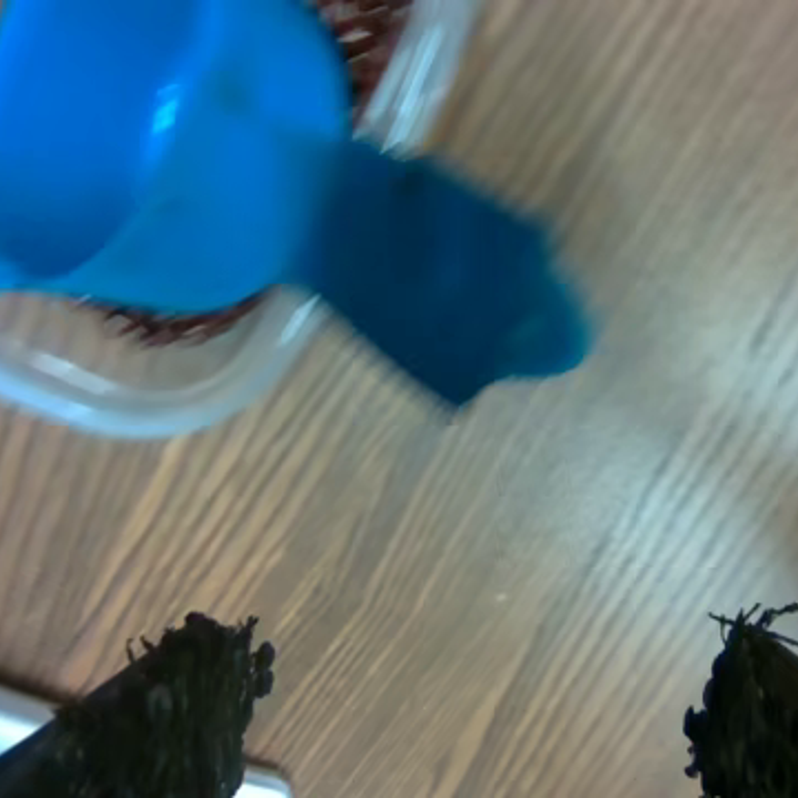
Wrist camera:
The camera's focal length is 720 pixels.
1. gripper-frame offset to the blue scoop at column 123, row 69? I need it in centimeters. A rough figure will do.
You'd move 9 cm left, 7 cm up and 13 cm forward.
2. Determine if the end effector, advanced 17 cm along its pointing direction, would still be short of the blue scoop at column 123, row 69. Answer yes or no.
No
